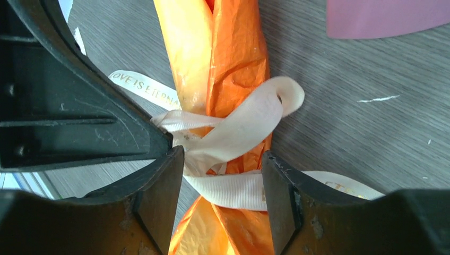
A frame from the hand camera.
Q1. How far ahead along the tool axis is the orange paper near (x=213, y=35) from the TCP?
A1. 0.055 metres

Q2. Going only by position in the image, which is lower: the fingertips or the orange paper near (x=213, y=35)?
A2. the fingertips

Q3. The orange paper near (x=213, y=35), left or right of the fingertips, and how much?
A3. left: 0.006 metres

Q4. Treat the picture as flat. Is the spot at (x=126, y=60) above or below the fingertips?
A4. above

